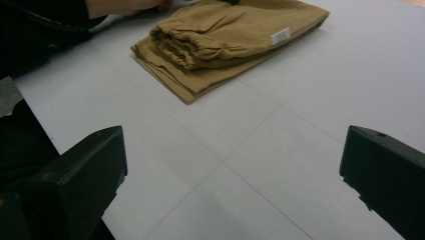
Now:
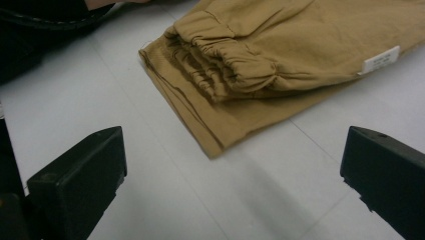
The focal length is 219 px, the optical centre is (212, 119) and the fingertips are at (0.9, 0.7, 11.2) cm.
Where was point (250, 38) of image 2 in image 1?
[206, 33]
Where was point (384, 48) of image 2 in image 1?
[282, 29]
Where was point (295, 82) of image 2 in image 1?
[235, 52]
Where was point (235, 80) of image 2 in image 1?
[198, 50]
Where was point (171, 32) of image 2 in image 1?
[155, 29]
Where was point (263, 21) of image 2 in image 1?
[214, 23]
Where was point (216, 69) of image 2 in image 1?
[186, 48]
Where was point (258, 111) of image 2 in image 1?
[215, 74]
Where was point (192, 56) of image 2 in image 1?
[170, 45]
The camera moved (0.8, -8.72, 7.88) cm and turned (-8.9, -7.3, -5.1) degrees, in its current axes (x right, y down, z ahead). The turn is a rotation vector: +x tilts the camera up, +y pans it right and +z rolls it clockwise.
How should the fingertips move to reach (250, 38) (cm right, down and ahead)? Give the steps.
Match in image 1: (206, 33)
Lens distortion: small
Without the rotation = (206, 33) rotated by (8.9, 7.3, 5.1) degrees = (245, -9)
Disparity in y = -9 - 38 = -47 px
Pixels from centre = -9 - 119 = -128 px
Depth = (focal length · move down - pixels from centre · move ahead) / disparity = (219 · (-8.72) - (-128) · 7.88) / (-47) = (-1909.68 - (-1008.64)) / (-47) = -901.04 / (-47) = 19.2 cm
Right of the camera = (x - centre x) · depth / focal length = (250 - 212) · 19.2 / 219 = 3.3 cm
Down from the camera = (y - centre y) · depth / focal length = (38 - 119) · 19.2 / 219 = -7.1 cm
From the fingertips = (right, down, depth) - fingertips = (3.3, -7.1, 19.2) - (0.9, 0.7, 11.2) = (2.4, -7.8, 8.0) cm
Is that point where the fingertips would close? no
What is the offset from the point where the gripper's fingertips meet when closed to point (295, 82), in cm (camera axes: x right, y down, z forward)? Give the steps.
Match in image 1: (235, 52)
Lens distortion: small
Without the rotation = (235, 52) rotated by (8.9, 7.3, 5.1) degrees = (274, 14)
Disparity in y = 14 - 82 = -68 px
Pixels from centre = 14 - 119 = -105 px
Depth = (focal length · move down - pixels from centre · move ahead) / disparity = (219 · (-8.72) - (-105) · 7.88) / (-68) = (-1909.68 - (-827.4)) / (-68) = -1082.28 / (-68) = 15.9 cm
Right of the camera = (x - centre x) · depth / focal length = (295 - 212) · 15.9 / 219 = 6.0 cm
Down from the camera = (y - centre y) · depth / focal length = (82 - 119) · 15.9 / 219 = -2.7 cm
From the fingertips = (right, down, depth) - fingertips = (6.0, -2.7, 15.9) - (0.9, 0.7, 11.2) = (5.1, -3.4, 4.7) cm
Is that point where the fingertips would close? no
